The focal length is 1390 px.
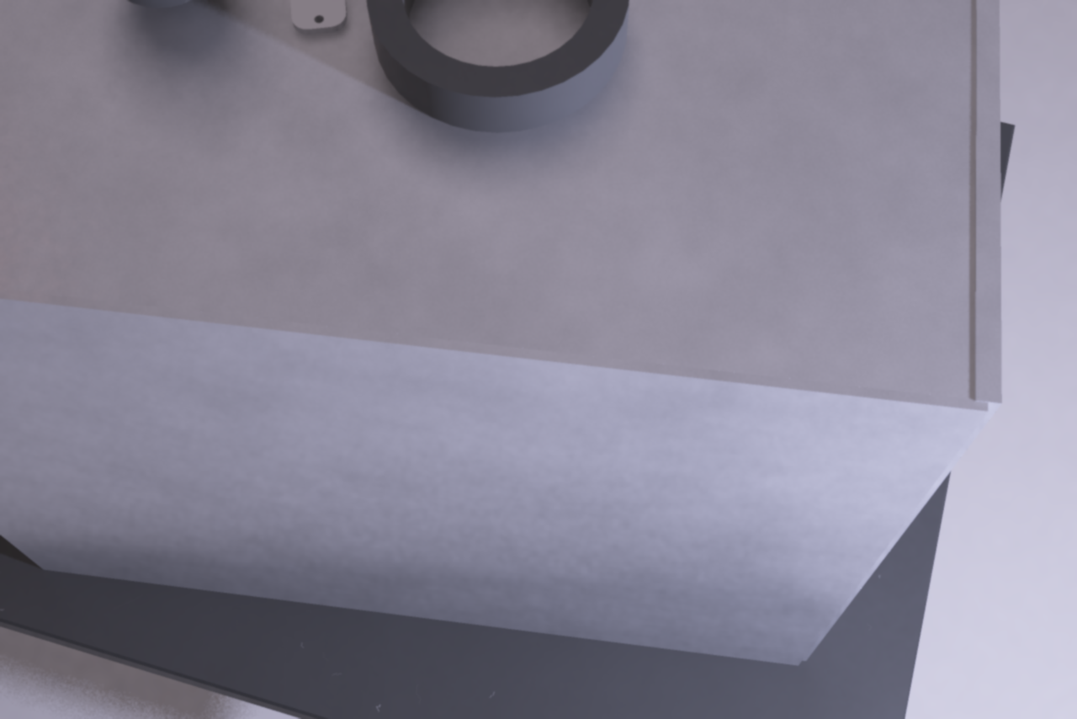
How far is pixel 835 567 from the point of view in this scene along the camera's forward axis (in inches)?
27.23

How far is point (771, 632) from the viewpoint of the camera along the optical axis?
0.826 metres

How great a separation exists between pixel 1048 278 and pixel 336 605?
1.245 meters

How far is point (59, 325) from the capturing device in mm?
539

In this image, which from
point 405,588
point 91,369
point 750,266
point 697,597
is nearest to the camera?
point 750,266

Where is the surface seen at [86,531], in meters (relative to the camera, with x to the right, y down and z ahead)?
(-0.267, 0.102, 0.821)

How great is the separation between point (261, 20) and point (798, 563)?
14.33 inches

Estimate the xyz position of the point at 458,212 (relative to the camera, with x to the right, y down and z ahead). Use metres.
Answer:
(-0.031, -0.057, 0.535)

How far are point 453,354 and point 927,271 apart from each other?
0.592 feet

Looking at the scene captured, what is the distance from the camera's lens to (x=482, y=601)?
849 millimetres

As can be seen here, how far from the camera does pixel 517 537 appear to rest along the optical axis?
717 mm

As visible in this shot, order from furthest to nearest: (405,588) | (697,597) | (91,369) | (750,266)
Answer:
(405,588)
(697,597)
(91,369)
(750,266)

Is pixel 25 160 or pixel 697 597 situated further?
pixel 697 597

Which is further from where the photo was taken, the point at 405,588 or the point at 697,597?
the point at 405,588

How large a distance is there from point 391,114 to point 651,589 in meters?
0.338

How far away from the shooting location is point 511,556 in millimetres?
751

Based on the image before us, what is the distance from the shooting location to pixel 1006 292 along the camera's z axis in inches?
71.52

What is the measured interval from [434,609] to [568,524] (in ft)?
0.747

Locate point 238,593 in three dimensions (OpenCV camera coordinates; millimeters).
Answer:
(-198, 154, 916)

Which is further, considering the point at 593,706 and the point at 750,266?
the point at 593,706

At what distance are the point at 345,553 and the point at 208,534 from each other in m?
0.079

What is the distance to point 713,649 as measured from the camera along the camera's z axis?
0.884m

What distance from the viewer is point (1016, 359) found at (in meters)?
1.777
